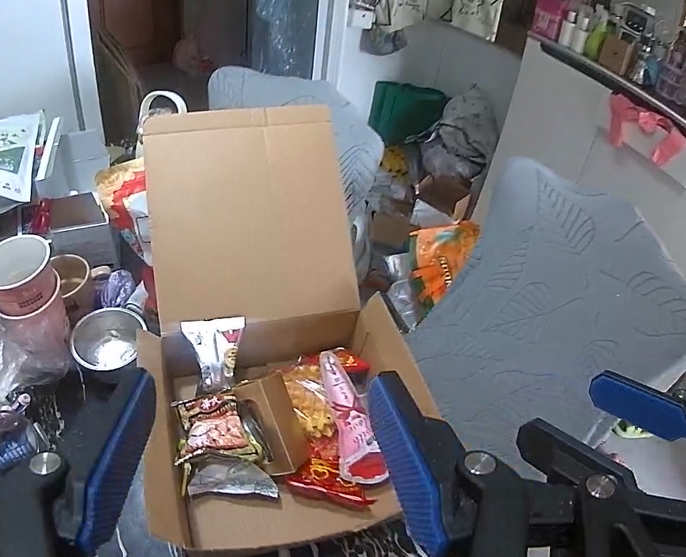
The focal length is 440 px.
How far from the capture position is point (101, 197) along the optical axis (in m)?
0.41

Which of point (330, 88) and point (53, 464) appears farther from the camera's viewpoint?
point (330, 88)

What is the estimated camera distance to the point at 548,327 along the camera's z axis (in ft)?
2.16

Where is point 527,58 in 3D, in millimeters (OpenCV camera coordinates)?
(731, -798, 1402)

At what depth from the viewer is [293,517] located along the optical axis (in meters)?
0.40

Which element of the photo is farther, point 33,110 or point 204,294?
point 33,110

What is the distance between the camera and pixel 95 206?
0.51 meters

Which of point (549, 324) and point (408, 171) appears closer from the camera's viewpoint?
point (549, 324)

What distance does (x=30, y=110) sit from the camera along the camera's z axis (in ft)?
2.30

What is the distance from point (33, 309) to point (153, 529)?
258 mm

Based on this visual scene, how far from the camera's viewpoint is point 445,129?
193.6 cm

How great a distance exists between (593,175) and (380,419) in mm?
1577

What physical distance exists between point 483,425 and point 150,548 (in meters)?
0.57

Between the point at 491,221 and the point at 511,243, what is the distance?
49mm

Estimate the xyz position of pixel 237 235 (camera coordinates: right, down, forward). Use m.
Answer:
(-0.114, -0.047, 0.465)

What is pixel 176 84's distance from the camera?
288.9 centimetres

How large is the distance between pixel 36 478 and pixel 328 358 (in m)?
0.43

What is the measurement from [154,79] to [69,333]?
10.398 feet

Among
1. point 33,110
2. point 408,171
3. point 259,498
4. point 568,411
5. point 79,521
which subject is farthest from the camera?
point 408,171

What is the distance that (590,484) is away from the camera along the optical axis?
0.07 meters

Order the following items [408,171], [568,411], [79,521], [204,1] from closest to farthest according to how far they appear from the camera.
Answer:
[79,521] → [568,411] → [408,171] → [204,1]

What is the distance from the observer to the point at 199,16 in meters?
2.82

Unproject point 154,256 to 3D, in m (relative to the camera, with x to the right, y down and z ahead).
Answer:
(-0.198, -0.023, 0.434)
